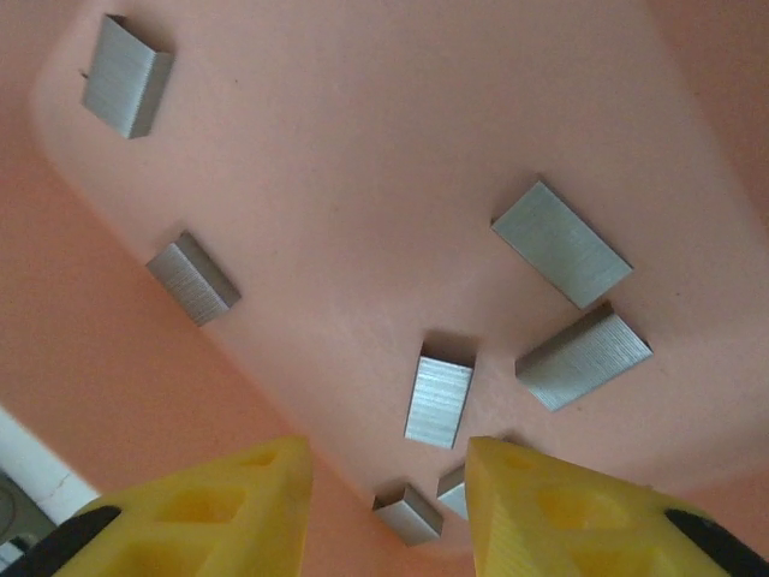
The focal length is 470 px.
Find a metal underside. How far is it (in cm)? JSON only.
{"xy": [541, 227], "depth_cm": 9.0}
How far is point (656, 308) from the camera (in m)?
0.096
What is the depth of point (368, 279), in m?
0.108
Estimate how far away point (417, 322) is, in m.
0.110
